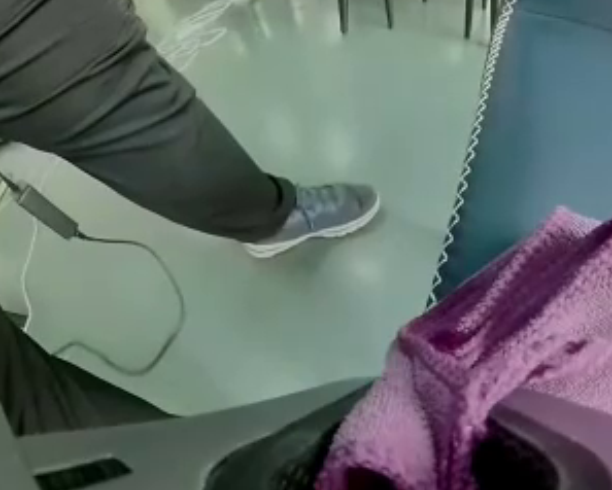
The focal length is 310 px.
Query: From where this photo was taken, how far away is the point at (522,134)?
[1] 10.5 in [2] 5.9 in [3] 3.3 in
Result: 2
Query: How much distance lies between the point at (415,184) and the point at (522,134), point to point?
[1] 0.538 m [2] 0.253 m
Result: 1
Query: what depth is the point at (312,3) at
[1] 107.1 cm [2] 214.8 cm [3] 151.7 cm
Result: 3
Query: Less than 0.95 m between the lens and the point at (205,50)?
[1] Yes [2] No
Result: 2
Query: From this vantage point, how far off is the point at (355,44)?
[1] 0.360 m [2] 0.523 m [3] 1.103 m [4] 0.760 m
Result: 3
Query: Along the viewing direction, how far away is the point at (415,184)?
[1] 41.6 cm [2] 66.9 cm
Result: 2
